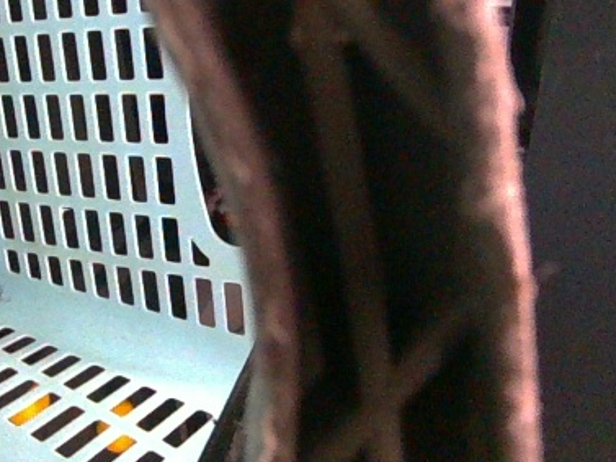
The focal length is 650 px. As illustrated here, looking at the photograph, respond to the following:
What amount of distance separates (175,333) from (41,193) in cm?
9.3

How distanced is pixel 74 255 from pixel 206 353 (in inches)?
3.20

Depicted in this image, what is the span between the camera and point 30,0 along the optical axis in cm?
26.8

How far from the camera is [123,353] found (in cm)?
29.2

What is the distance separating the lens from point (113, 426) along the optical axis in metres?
0.256

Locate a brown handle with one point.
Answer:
[350,221]

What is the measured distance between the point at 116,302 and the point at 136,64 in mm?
113

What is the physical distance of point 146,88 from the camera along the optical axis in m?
0.263

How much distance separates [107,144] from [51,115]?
33 millimetres

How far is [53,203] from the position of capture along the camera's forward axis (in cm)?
29.8

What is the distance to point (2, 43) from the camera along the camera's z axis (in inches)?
11.64

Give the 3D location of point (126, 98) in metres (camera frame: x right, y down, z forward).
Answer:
(-0.078, -0.057, 0.271)

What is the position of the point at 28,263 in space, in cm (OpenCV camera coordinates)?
(-14.1, 1.7, 31.7)

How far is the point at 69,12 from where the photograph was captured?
26.7cm

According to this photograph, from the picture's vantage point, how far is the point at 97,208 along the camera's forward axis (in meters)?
0.290
